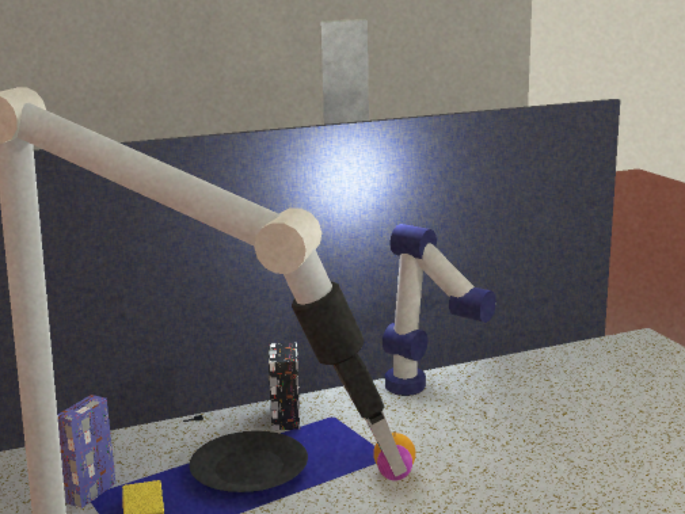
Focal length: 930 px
Point 30,463: more than 0.7 meters from the lens or not?
Options: No | Yes

Yes

Estimate the real-world distance between the sponge at 143,506 and point 30,463.

0.4 meters

What's the z-distance of point 94,465 from the camera?
Options: 0.8 meters | 1.7 meters

1.7 meters

Depth reading at the plate at 248,461?
Options: 2.9 meters | 1.8 meters | 1.2 meters | 0.8 meters

1.8 meters

How far away does point 554,267 sit from the point where this was shot?
Options: 1.8 meters | 1.2 meters | 2.5 meters

2.5 meters

How far from the camera would you say the sponge at 143,506 is?
Options: 0.9 meters | 1.6 meters

1.6 meters

